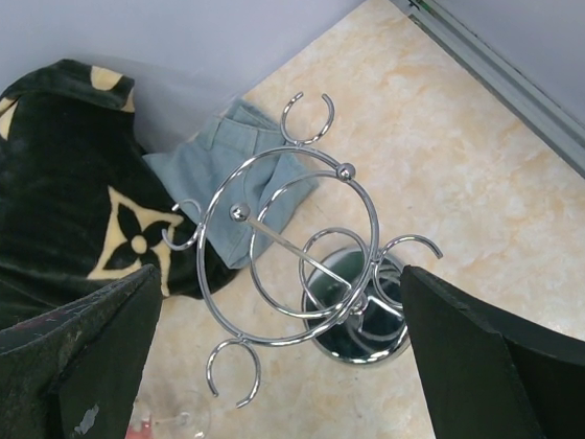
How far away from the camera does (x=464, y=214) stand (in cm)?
49.0

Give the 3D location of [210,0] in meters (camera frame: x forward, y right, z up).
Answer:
(0.571, -0.115, 0.308)

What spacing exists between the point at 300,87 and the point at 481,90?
273mm

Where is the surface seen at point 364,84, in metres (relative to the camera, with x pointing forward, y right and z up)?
(0.613, 0.108, 0.203)

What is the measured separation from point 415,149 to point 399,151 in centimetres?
2.1

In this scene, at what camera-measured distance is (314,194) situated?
0.586 meters

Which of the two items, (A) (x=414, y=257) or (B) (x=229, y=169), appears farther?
(B) (x=229, y=169)

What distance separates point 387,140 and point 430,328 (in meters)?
0.477

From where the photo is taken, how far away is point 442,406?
0.366ft

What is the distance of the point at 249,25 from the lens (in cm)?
62.5

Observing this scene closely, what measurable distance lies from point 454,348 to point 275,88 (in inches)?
25.13

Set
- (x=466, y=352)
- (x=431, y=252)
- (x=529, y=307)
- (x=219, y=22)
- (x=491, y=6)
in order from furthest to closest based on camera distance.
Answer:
(x=219, y=22) > (x=491, y=6) > (x=431, y=252) > (x=529, y=307) > (x=466, y=352)

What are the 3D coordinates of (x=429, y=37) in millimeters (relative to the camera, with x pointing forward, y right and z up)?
(592, 201, 266)

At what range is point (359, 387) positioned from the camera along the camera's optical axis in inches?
18.78

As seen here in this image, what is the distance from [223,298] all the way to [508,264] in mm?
375

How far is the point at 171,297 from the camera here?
63.1cm

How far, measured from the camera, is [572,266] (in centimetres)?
42.6

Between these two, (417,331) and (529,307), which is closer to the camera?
(417,331)

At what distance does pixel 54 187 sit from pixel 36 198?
1.02 inches

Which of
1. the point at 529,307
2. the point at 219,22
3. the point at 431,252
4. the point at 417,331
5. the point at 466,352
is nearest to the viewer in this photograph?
the point at 466,352

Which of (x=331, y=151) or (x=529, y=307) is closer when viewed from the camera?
(x=529, y=307)

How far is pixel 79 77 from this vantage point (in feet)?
1.751

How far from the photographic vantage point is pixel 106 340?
10.3 centimetres
